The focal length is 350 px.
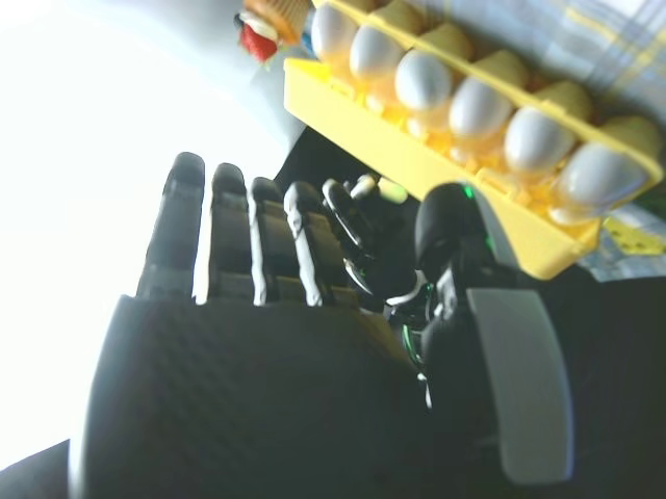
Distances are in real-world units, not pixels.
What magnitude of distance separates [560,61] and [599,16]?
0.137 ft

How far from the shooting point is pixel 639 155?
177mm

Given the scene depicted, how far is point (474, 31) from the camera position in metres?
0.234

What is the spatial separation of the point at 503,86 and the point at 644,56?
0.068m

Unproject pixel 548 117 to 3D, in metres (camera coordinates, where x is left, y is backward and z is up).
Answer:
(-0.115, -0.191, 0.088)

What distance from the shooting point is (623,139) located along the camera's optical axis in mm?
183

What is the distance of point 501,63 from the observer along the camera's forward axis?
8.34 inches

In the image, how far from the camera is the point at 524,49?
0.714 feet

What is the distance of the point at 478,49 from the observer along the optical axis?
0.810 ft

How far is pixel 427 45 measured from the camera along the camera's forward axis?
21.8cm

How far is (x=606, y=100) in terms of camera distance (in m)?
0.209

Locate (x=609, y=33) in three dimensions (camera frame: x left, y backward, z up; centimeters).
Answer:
(-13.6, -17.0, 12.3)

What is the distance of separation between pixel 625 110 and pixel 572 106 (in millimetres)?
44

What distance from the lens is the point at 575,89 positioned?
0.202 meters

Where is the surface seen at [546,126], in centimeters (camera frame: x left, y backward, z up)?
(-11.4, -19.2, 8.3)
